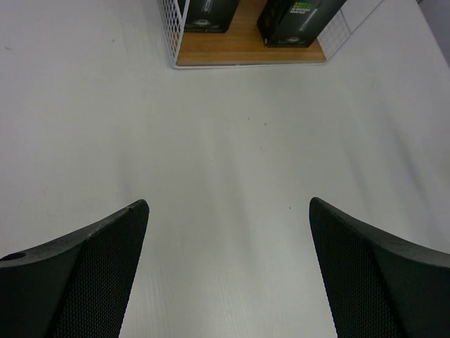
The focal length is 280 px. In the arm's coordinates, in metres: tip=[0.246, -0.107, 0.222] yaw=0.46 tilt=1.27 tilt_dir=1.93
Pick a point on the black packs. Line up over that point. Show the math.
Black packs: pixel (295, 21)
Going straight down, the gripper lands at: (174, 244)
Gap right in the image ≈ 0.149 m
Gap up in the image ≈ 0.325 m
Image right, in the arm's axes = (cos(yaw), sin(yaw)) = (cos(0.46), sin(0.46)) = (0.896, 0.444)
Image up, in the arm's axes = (-sin(yaw), cos(yaw)) = (-0.444, 0.896)
Move = gap right × image right + gap up × image up = 0.149 × (0.896, 0.444) + 0.325 × (-0.444, 0.896) = (-0.011, 0.357) m
Goal = tip + move = (0.246, -0.107) + (-0.011, 0.357) = (0.235, 0.250) m
Length of the move = √((-0.011)² + 0.357²) = 0.357 m
Already lined up (within 0.02 m)? 0.357 ≥ 0.02, so no
